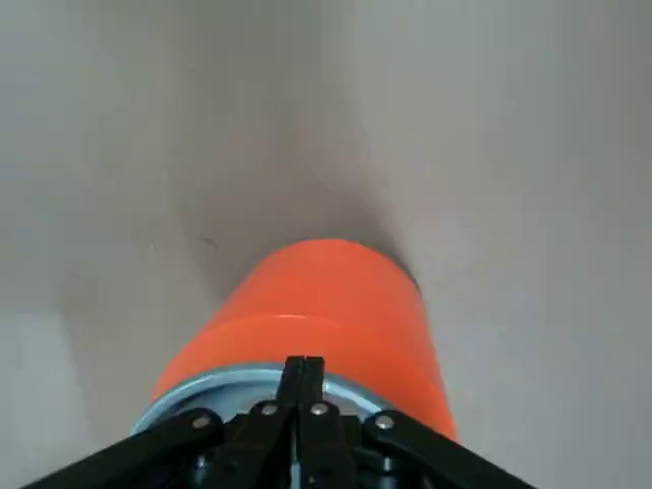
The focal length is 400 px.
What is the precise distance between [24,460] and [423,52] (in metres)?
0.577

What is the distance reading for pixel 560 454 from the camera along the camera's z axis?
1.183 feet

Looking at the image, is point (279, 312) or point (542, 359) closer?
point (279, 312)

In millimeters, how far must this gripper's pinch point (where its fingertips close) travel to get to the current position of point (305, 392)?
33

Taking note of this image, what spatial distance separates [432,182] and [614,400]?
0.828 feet

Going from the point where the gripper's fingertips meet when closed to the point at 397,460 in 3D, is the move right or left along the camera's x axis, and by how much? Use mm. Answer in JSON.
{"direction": "right", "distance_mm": 26}

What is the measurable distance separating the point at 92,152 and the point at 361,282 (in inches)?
10.64

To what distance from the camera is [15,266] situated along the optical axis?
37.6cm

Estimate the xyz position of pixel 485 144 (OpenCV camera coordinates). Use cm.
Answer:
(12.2, -8.2, 30.4)

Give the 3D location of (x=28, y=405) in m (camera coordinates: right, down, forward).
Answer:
(-0.319, 0.166, 0.417)

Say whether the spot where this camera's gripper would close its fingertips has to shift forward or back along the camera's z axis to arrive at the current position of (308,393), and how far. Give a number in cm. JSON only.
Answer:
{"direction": "back", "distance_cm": 3.4}

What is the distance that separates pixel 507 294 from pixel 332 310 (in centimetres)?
21.2

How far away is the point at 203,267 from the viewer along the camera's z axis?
354 millimetres

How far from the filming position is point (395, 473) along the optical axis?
10.0 centimetres

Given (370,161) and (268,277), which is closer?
(268,277)

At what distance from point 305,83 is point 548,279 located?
0.829 ft

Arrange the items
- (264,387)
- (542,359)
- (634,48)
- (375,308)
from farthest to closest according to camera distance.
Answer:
(542,359)
(634,48)
(375,308)
(264,387)

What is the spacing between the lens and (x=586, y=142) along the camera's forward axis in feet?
0.964

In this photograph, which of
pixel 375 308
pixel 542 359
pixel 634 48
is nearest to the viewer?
pixel 375 308

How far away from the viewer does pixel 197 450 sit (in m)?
0.099

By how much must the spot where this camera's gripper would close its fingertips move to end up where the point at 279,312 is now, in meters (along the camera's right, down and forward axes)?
(-0.013, -0.023, 0.017)

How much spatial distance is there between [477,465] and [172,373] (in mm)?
121

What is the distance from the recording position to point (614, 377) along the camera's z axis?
0.339 m

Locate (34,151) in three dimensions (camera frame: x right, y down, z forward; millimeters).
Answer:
(-259, -87, 345)

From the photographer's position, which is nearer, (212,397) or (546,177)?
(212,397)

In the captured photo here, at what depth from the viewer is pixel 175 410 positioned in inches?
5.89

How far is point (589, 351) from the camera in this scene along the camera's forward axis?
335 mm
